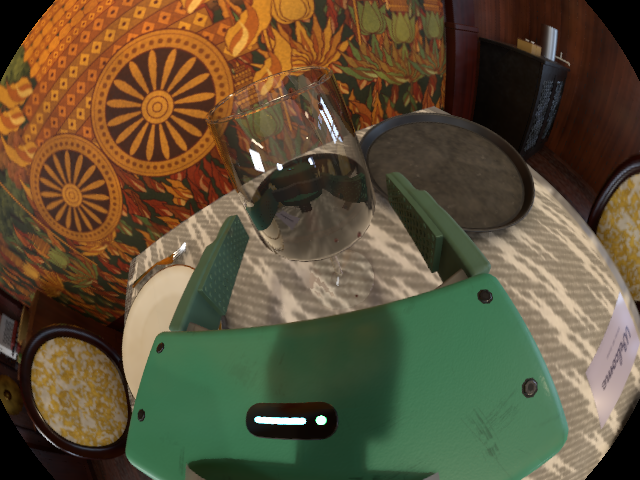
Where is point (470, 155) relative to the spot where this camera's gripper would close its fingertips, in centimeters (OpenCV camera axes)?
(30.1, -14.4, 18.4)

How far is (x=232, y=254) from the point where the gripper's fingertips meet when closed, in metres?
0.061

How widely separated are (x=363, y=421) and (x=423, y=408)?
0.036 ft

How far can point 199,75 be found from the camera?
20.86 inches

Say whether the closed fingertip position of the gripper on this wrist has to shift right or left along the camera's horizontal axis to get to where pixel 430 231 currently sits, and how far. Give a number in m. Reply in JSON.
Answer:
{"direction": "right", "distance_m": 0.051}

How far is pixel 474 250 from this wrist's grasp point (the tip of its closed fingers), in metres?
0.104

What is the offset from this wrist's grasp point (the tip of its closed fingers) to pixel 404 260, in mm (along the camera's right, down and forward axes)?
(113, 49, 116)

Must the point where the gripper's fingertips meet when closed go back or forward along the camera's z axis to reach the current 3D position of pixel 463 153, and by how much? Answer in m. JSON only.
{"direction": "forward", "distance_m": 0.191}

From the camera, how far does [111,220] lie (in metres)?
0.710

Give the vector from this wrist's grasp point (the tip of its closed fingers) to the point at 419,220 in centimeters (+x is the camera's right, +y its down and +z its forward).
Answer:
(5.1, 1.3, -5.3)

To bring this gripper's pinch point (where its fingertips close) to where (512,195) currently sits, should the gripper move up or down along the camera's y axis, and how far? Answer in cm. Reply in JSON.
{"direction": "up", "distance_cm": 5.4}

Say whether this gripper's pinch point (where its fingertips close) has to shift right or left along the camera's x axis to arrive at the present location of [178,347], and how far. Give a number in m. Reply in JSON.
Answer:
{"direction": "left", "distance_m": 0.038}

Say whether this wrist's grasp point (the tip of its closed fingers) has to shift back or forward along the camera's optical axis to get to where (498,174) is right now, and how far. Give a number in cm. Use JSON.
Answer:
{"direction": "forward", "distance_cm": 14.4}

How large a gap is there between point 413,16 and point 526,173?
3.294ft

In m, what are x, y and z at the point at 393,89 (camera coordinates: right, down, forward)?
(0.378, -0.775, 0.875)

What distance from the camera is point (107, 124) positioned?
17.57 inches

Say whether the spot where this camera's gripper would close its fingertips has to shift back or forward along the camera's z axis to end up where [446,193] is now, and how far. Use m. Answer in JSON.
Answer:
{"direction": "forward", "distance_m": 0.150}

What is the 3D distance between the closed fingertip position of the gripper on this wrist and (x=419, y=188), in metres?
0.242

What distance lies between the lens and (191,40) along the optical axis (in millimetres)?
414

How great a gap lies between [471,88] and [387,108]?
0.712m
